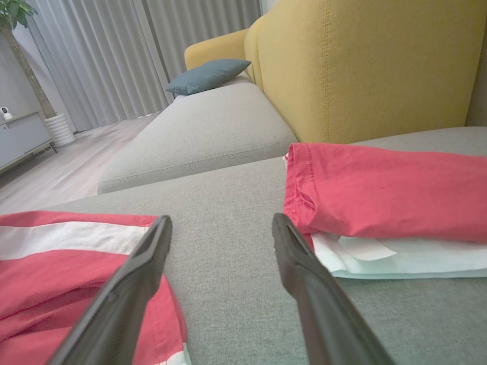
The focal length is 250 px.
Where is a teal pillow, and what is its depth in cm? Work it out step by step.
Location: (203, 77)
Edge pixels: (171, 92), (244, 60)
Size in pixels = sqrt((244 - 171)^2 + (92 - 60)^2) = 80 px
Real size: about 53.7 cm
Depth = focal length * real size / size in pixels = 250 * 53.7 / 80 = 167.8 cm
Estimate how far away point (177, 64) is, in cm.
341.2
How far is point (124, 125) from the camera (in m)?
3.40
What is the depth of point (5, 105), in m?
2.66
